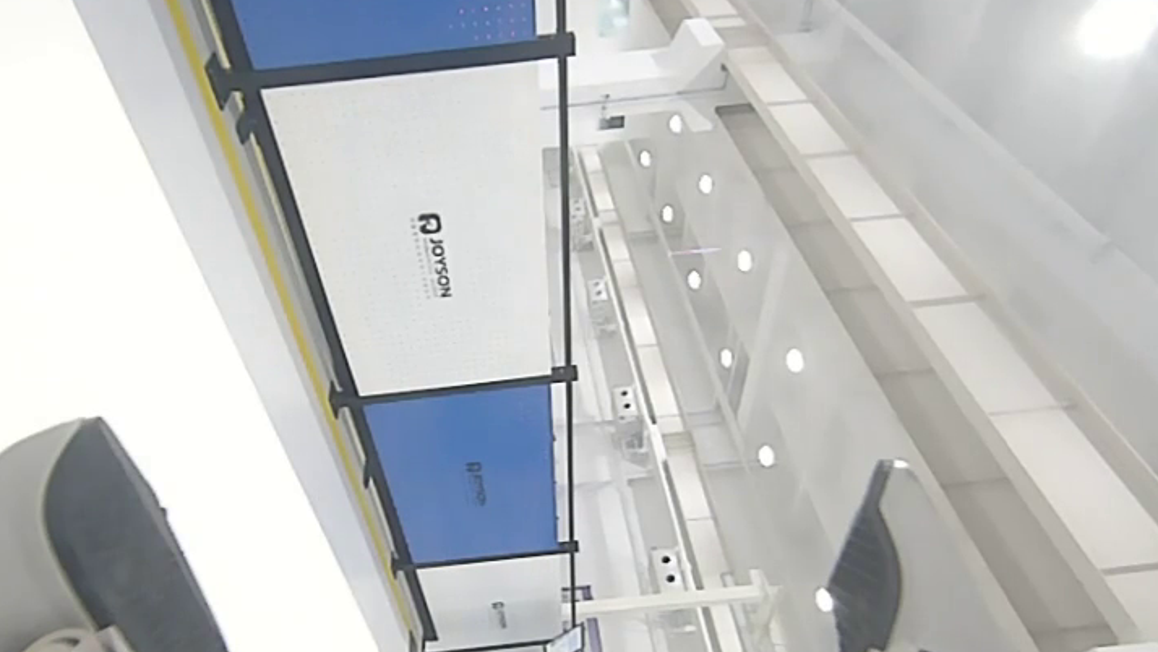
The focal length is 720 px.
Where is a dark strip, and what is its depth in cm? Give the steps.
Location: (539, 47)
Opposite edges: (229, 82), (574, 43)
Size in pixels = √((574 - 229)² + (82 - 43)²) = 347 px
Actual size ≈ 82.4 cm
Distance from the camera = focal length × actual size / size in pixels = 720 × 82.4 / 347 = 171.0 cm
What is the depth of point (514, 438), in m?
2.381
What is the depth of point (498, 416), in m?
2.318
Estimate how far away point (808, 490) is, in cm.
485.5
